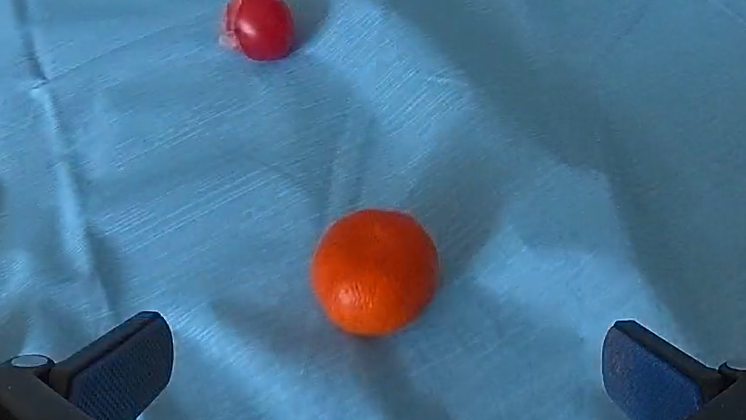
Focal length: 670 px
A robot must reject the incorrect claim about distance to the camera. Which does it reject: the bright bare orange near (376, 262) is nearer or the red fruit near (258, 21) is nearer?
the red fruit is nearer
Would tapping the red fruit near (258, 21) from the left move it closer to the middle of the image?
yes
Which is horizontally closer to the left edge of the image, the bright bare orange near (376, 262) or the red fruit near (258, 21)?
the red fruit
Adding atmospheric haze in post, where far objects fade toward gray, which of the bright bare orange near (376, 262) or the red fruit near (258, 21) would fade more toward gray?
the red fruit
